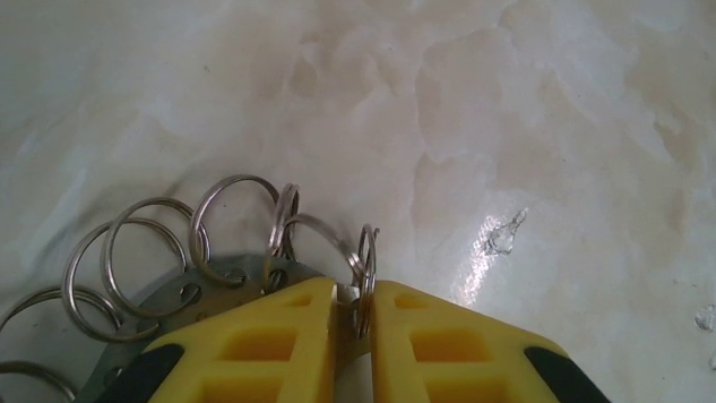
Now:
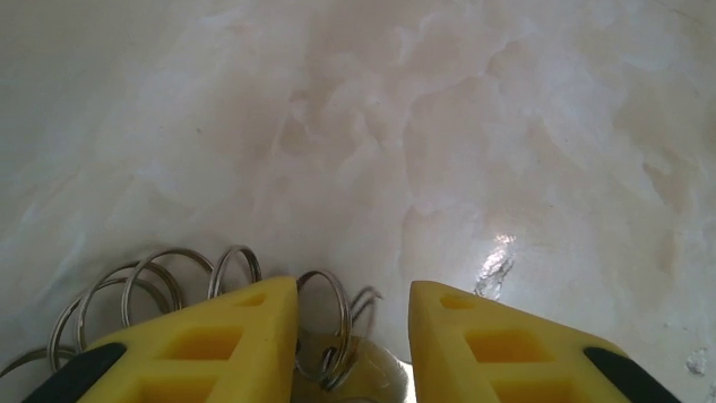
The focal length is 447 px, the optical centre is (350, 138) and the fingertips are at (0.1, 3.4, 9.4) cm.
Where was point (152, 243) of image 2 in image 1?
[158, 181]
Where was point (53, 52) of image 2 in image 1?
out of view
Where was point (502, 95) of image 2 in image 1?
[515, 48]
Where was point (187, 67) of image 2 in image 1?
[193, 3]
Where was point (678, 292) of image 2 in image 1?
[687, 249]
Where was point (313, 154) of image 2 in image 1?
[325, 97]
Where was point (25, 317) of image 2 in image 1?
[25, 253]
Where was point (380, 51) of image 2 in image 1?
out of view
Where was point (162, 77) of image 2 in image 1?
[167, 12]
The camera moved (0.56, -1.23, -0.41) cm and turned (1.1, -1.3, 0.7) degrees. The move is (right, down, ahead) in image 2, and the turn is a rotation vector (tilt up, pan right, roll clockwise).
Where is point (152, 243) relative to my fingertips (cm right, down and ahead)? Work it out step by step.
Match in image 1: (158, 181)
Lens distortion: small
With the camera's turn undone = (158, 181) rotated by (-1.1, 1.3, -0.7) degrees = (170, 191)
Parallax in y = 191 − 243 = -52 px
Pixels from centre = 191 − 138 = 53 px
Depth = (focal length × move down − pixels from centre × move ahead) / parallax = (447 × (-1.23) − 53 × (-0.41)) / (-52) = (-549.81 − (-21.73)) / (-52) = -528.08 / (-52) = 10.2 cm
Right of the camera = (x − centre x) × depth / focal length = (152 − 350) × 10.2 / 447 = -4.5 cm
Down from the camera = (y − centre y) × depth / focal length = (243 − 138) × 10.2 / 447 = 2.4 cm
Offset = (right, down, depth) − fingertips = (-4.5, 2.4, 10.2) − (0.1, 3.4, 9.4) = (-4.6, -1.0, 0.8) cm
Is that point where the fingertips would close? maybe
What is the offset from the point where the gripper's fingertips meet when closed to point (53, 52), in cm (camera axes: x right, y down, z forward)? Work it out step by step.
Match in image 1: out of view, so can't triangulate
Depth ≈ 10.7 cm
Right of the camera = (x − centre x) × depth / focal length = (53 − 350) × 10.7 / 447 = -7.1 cm
Down from the camera = (y − centre y) × depth / focal length = (52 − 138) × 10.7 / 447 = -2.1 cm
Offset = (right, down, depth) − fingertips = (-7.1, -2.1, 10.7) − (0.1, 3.4, 9.4) = (-7.2, -5.5, 1.3) cm
Is that point where the fingertips would close? no
